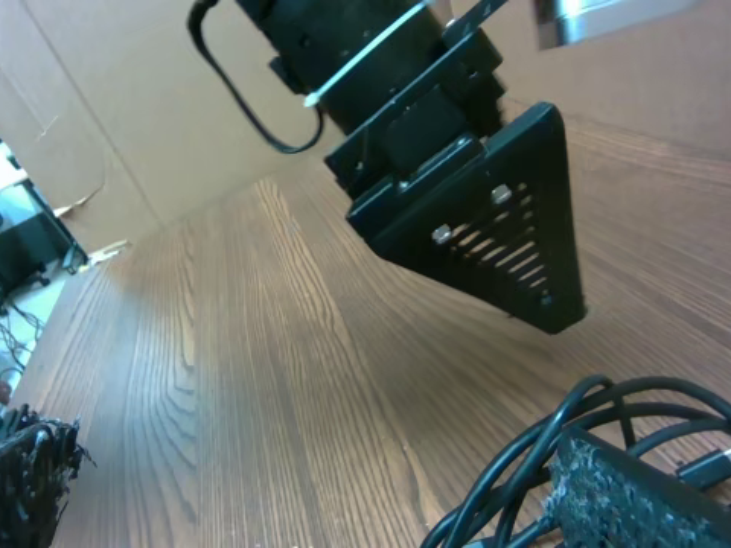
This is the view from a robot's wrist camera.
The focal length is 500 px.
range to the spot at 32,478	0.076 m
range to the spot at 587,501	0.088 m
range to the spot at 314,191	0.764 m
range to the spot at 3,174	3.172 m
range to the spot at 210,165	0.872 m
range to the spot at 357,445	0.356 m
